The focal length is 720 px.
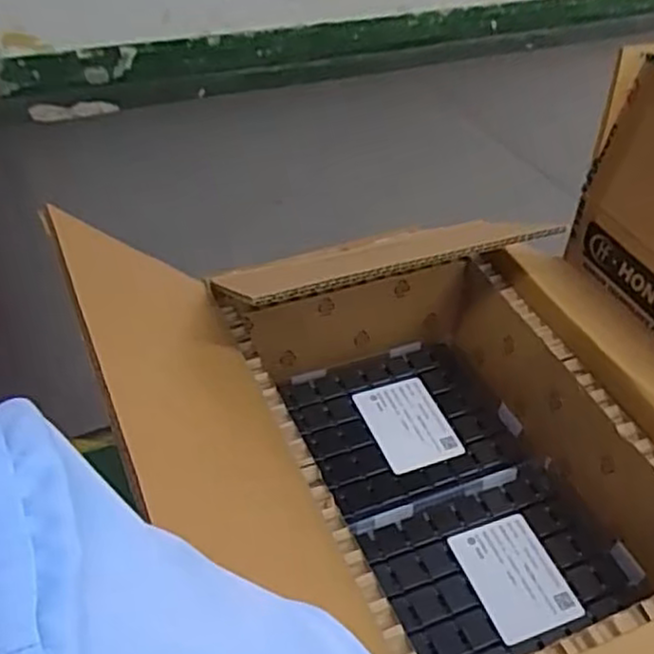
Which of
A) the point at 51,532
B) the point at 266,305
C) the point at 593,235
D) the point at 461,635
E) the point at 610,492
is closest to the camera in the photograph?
the point at 51,532

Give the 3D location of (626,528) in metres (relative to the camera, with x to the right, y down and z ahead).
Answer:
(0.246, 0.164, 0.547)

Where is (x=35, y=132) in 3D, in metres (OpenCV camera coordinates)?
(-0.910, -0.598, 2.499)

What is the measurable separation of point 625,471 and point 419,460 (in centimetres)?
17.5

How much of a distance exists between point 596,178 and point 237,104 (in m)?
2.102

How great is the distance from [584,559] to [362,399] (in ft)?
0.818

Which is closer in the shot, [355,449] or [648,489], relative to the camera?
[648,489]

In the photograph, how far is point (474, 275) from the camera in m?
0.693

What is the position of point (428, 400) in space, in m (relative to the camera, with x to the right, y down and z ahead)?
(0.099, 0.071, 0.680)

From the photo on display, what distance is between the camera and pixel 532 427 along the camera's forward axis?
641 mm

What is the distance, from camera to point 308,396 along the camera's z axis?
68.4cm

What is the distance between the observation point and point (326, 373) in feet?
2.315

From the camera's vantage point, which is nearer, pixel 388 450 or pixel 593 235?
pixel 388 450

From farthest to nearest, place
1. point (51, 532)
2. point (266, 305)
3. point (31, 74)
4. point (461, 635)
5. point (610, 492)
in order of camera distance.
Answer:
point (31, 74), point (266, 305), point (610, 492), point (461, 635), point (51, 532)

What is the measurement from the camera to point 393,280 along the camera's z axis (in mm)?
671

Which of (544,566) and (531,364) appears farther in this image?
(531,364)

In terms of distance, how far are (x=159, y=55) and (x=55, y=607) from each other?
9.070ft

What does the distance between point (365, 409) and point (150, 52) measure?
2.318 meters

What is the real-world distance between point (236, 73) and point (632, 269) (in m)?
2.390

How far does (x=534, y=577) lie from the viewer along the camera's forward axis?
529 mm

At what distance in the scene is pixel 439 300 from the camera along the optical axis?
71.3 centimetres

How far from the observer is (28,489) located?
0.155 metres

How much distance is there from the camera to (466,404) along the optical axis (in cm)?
67.6
